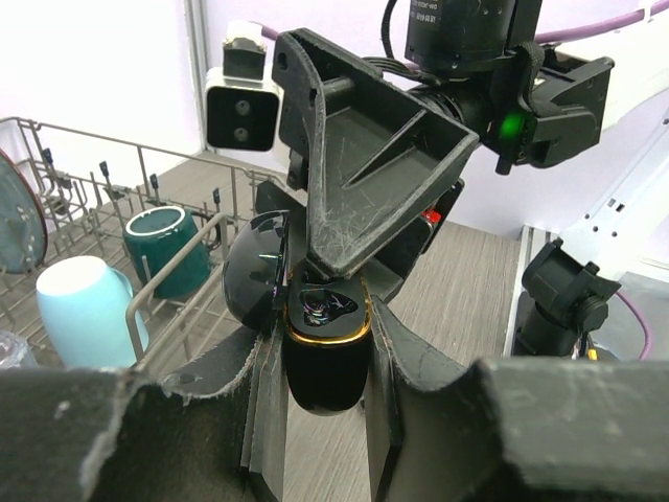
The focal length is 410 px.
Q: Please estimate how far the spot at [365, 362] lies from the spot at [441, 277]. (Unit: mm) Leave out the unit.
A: 548
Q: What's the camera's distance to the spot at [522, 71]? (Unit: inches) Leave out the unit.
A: 9.2
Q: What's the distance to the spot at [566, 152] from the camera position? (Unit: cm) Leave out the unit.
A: 25.9
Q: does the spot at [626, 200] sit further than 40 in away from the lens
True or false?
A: false
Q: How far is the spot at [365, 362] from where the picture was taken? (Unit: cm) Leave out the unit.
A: 10.7
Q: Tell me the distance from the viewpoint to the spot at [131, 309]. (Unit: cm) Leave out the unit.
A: 26.6
